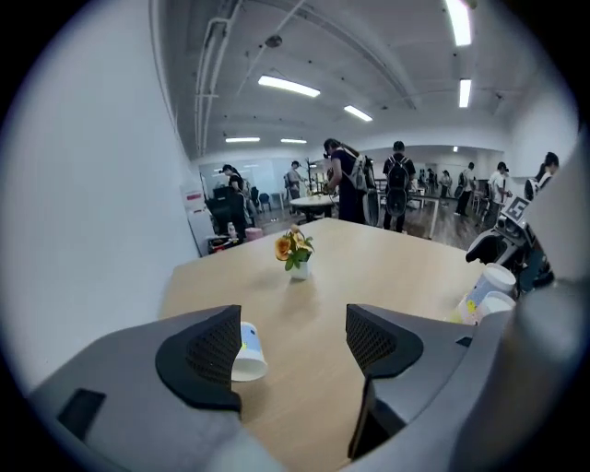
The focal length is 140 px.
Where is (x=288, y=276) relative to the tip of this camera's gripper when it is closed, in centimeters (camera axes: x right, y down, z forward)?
(-3.0, 7.0, 31.8)

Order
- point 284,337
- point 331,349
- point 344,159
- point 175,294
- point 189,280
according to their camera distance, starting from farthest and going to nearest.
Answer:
point 344,159 > point 189,280 > point 175,294 > point 284,337 > point 331,349

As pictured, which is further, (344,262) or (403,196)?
(403,196)

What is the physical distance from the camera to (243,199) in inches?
72.05

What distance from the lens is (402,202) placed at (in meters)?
1.892

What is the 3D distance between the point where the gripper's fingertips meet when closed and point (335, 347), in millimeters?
189

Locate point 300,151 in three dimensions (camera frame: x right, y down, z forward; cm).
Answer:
(19.9, -332.8, 491.1)

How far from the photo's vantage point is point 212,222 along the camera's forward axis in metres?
1.839

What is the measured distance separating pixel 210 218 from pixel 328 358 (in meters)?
2.096

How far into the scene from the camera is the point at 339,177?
4.503 ft

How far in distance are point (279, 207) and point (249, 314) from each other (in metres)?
4.843

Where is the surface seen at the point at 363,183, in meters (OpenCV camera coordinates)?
(0.749, -0.581, 1.374)

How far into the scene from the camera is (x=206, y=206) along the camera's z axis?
173.9 cm

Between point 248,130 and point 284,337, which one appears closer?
point 284,337

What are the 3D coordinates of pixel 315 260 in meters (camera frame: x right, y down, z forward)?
(0.075, 0.085, 0.496)

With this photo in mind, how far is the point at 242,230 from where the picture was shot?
1.928m

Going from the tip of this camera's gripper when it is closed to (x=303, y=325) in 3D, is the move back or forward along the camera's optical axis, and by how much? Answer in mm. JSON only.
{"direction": "forward", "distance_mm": 152}

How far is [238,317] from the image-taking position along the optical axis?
0.081 metres

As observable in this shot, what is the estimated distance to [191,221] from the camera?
161.2 cm

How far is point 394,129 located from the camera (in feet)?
11.177

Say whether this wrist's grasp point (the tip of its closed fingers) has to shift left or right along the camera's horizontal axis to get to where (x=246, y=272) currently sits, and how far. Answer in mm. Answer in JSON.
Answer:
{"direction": "left", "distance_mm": 178}

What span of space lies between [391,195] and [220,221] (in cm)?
269.2

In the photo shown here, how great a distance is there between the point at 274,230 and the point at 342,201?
2122 millimetres

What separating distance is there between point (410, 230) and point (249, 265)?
10.651ft

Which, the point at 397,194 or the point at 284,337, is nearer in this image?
the point at 284,337

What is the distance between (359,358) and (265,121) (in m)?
5.237

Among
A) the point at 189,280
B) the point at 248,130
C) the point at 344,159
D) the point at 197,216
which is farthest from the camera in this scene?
the point at 248,130
